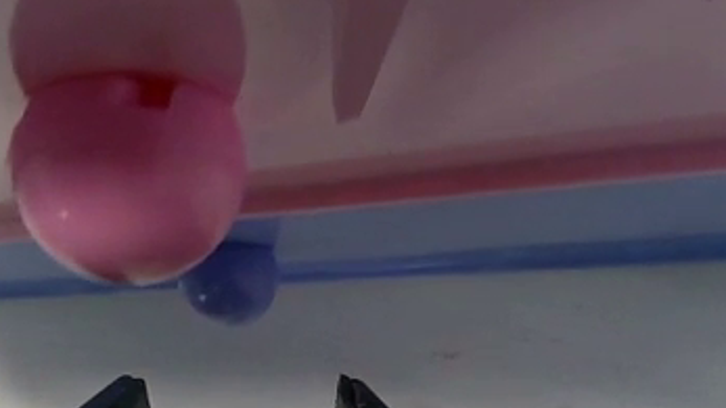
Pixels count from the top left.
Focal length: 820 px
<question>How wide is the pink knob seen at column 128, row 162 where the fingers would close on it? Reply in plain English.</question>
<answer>Edge to edge, the pink knob seen at column 128, row 162 spans 1.9 centimetres.</answer>
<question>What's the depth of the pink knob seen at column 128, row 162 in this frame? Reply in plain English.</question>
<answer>Along the camera's viewing axis, the pink knob seen at column 128, row 162 is 6.2 centimetres out.</answer>
